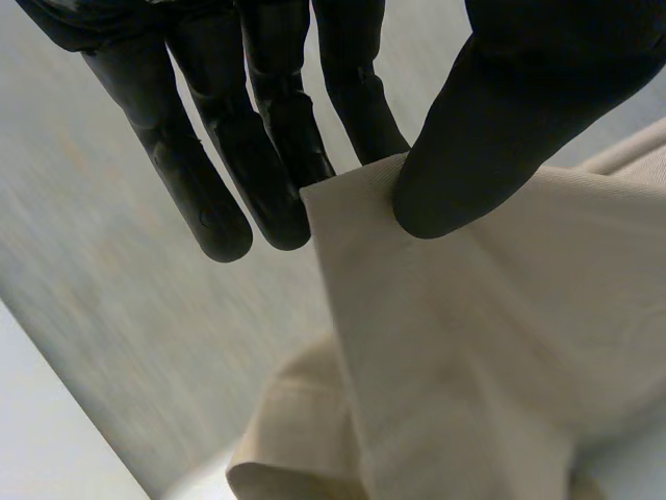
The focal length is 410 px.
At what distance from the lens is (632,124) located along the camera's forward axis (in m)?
0.910

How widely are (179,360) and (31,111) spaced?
485mm

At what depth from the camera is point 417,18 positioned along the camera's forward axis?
795 millimetres

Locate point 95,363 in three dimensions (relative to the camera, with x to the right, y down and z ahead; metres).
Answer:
(-0.416, 0.191, 0.705)

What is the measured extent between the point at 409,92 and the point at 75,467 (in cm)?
85.1

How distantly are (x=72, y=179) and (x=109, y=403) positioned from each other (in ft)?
1.290

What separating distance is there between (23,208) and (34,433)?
35.7 centimetres

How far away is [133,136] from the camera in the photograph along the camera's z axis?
70.3cm

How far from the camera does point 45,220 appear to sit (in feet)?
2.231

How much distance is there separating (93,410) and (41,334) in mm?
158

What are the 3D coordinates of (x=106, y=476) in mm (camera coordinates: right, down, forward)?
(-367, 360, 654)

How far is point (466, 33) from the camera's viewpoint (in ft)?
2.703

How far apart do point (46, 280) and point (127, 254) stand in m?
0.136

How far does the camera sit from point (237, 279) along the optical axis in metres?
0.748

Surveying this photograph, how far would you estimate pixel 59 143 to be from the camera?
67.8cm

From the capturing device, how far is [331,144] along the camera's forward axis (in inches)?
30.42

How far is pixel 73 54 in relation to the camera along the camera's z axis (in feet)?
2.221

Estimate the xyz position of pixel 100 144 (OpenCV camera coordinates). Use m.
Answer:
(-0.398, -0.186, 0.692)
